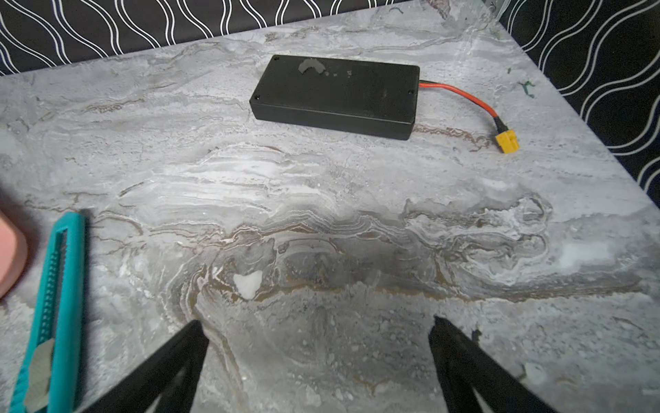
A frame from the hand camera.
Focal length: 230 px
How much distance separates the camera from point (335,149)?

21.5 cm or so.

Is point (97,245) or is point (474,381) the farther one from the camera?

That's point (97,245).

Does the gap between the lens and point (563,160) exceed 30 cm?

no

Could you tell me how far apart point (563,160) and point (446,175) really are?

It comes to 9.5 cm.

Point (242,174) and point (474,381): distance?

~19.8 cm

